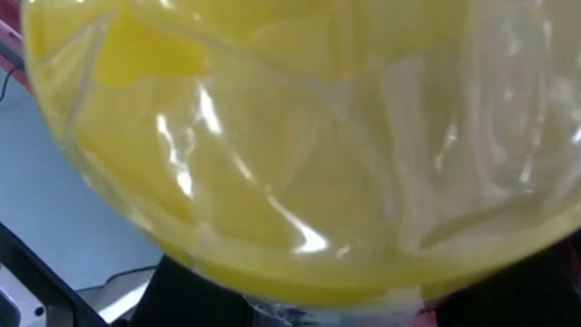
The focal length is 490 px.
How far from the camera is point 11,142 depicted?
1.361 metres

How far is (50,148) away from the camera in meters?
1.337

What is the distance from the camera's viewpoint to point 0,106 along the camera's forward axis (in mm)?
1400

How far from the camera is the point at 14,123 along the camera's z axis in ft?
4.524

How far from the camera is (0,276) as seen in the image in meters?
0.442

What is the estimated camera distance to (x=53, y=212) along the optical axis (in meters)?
1.280
